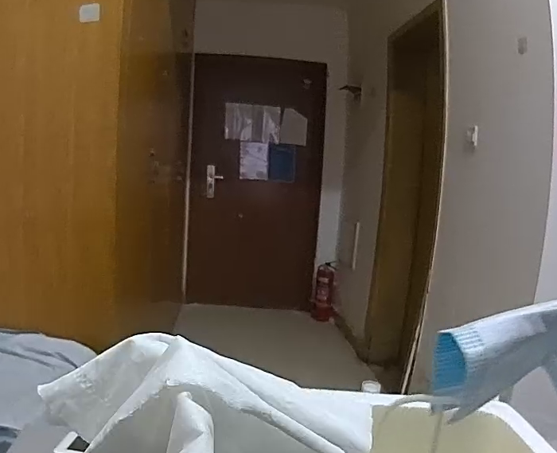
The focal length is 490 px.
**Question:** Tell me how much more distant the surface at 313,182 is than the surface at 56,208.
A: 23.0 m
B: 11.2 m
C: 2.7 m
D: 5.4 m
**Answer:** C

**Question:** Tell me how much more distant the surface at 197,265 is than the surface at 2,271.
A: 2.6 m
B: 1.3 m
**Answer:** A

**Question:** Tell me how much more distant the surface at 301,81 is than the surface at 179,224.
A: 0.6 m
B: 0.3 m
**Answer:** A

**Question:** Is the surface at 271,423 less than 0.2 m away from where the picture was taken?
A: Yes
B: No
**Answer:** A

